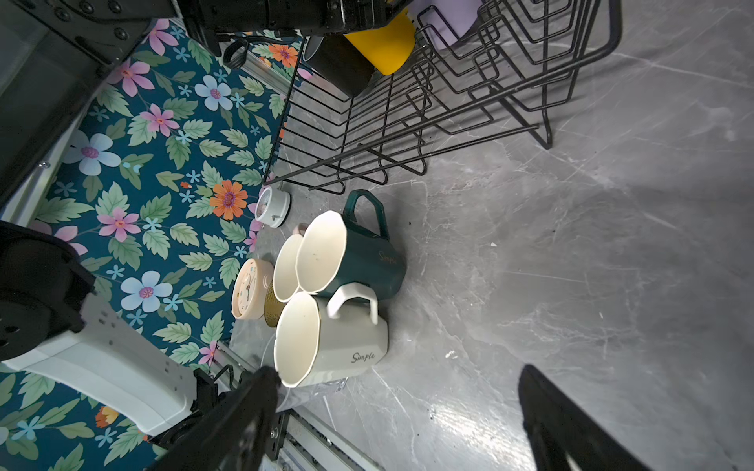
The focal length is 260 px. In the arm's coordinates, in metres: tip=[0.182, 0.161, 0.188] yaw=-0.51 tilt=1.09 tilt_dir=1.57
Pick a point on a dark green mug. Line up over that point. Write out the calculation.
Dark green mug: at (344, 254)
Where the gripper would land: (543, 362)
Offset right in the picture ≈ -0.120 m
Offset up in the picture ≈ 0.088 m
Picture right, in the arm's axes = (cos(yaw), sin(yaw)) = (cos(-0.51), sin(-0.51)) = (0.873, -0.488)
Picture up, in the arm's axes = (-sin(yaw), cos(yaw)) = (0.488, 0.873)
Move = offset right · picture right + offset up · picture up = -0.120 · (0.873, -0.488) + 0.088 · (0.488, 0.873) = (-0.062, 0.135) m
Goal = tip + move = (0.182, 0.161) + (-0.062, 0.135) = (0.120, 0.296) m
Distance to move = √((-0.062)² + 0.135²) = 0.149 m
Already lined up (within 0.02 m)? 0.149 ≥ 0.02, so no
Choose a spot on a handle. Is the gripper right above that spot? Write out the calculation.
Handle: at (354, 290)
Where the gripper would land: (543, 362)
Offset right in the picture ≈ -0.128 m
Offset up in the picture ≈ 0.060 m
Picture right, in the arm's axes = (cos(yaw), sin(yaw)) = (cos(-0.51), sin(-0.51)) = (0.873, -0.488)
Picture up, in the arm's axes = (-sin(yaw), cos(yaw)) = (0.488, 0.873)
Move = offset right · picture right + offset up · picture up = -0.128 · (0.873, -0.488) + 0.060 · (0.488, 0.873) = (-0.082, 0.115) m
Goal = tip + move = (0.182, 0.161) + (-0.082, 0.115) = (0.100, 0.276) m
Distance to move = √((-0.082)² + 0.115²) = 0.141 m
Lined up (within 0.02 m)? 0.141 ≥ 0.02, so no
